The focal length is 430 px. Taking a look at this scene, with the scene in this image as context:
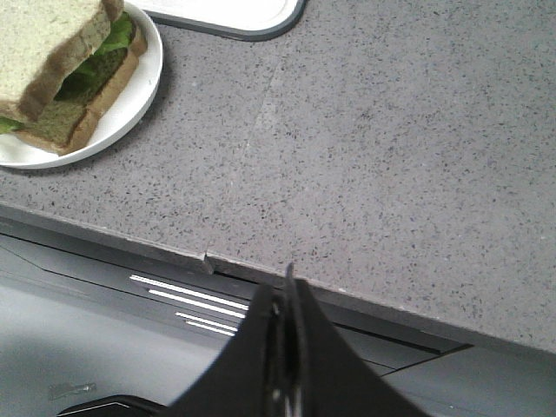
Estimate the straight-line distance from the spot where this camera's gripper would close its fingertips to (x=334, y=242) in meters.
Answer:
0.18

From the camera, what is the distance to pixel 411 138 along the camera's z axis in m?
0.33

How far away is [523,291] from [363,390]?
25.9cm

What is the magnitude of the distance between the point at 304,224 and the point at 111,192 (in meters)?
0.14

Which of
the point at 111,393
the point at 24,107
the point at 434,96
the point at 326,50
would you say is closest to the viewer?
the point at 24,107

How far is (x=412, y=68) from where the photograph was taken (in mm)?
362

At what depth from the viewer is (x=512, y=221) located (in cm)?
30.0

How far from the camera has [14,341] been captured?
1.18 meters

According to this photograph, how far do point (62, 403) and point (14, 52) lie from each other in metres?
1.11

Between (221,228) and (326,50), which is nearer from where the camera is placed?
(221,228)

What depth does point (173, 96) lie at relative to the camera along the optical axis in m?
0.35

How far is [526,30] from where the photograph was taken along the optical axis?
0.38m

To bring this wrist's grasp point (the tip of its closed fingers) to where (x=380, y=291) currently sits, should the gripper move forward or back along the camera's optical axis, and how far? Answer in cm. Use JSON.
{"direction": "forward", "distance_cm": 16.4}

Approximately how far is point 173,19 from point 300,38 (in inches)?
4.51

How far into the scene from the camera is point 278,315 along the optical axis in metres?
0.09

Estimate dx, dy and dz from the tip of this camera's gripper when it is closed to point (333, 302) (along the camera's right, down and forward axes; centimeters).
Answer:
(3.8, 4.1, 18.5)

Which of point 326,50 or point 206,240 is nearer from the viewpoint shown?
point 206,240

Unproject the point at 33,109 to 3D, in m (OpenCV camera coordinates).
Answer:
(-0.152, -0.056, 0.272)

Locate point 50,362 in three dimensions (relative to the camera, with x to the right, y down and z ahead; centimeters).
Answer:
(-60.3, 44.1, 116.0)

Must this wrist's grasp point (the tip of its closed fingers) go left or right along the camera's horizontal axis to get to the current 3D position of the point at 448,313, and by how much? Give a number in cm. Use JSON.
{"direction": "right", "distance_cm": 10.7}

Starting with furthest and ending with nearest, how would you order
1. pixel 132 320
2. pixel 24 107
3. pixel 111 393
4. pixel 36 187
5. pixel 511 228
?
pixel 132 320, pixel 111 393, pixel 36 187, pixel 511 228, pixel 24 107

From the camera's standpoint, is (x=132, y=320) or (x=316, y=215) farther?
(x=132, y=320)

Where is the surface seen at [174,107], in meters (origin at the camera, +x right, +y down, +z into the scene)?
(-0.083, -0.074, 0.350)

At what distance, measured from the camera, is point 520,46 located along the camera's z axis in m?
0.37

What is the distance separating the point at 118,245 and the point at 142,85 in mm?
132

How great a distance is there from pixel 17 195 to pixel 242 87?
0.19 meters

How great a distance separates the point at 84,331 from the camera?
119.5cm
